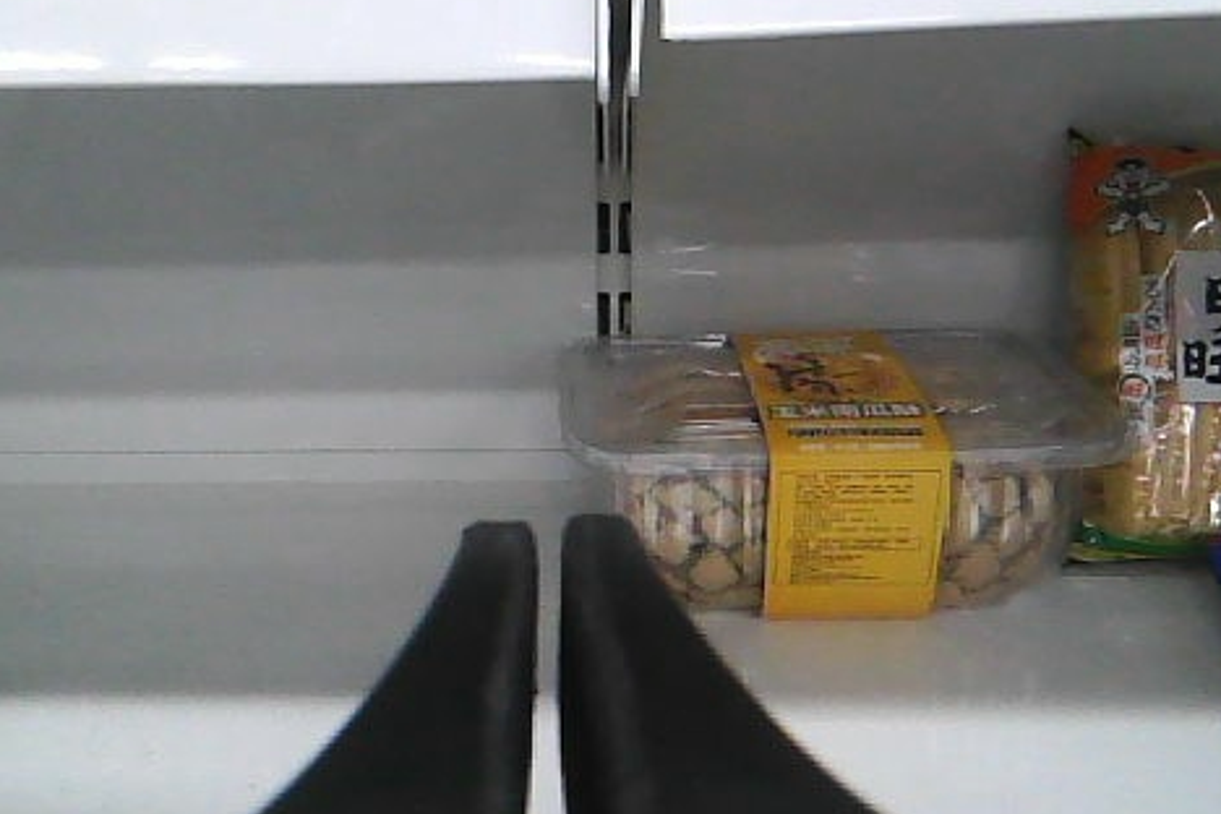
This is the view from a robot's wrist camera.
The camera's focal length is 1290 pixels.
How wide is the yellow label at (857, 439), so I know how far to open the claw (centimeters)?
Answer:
7.2
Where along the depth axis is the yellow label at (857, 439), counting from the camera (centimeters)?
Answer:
52.9
